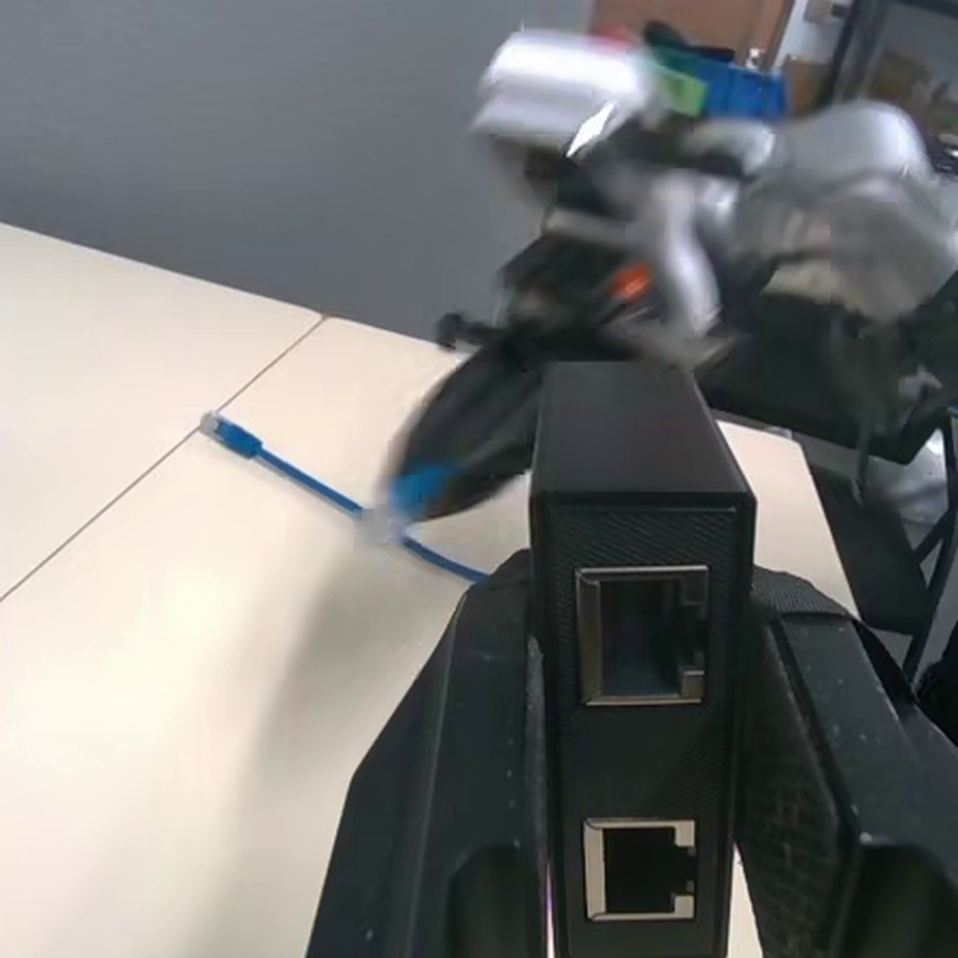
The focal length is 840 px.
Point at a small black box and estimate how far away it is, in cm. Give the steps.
Pixel: (639, 497)
Edge pixels: (543, 663), (739, 663)
Apparent size = 739 − 543 = 196 px
True size ≈ 1.8 cm
Distance = focal length × true size / apparent size = 840 × 1.8 / 196 = 7.7 cm
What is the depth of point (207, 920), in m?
0.24
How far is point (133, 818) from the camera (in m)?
0.26
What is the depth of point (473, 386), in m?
0.25
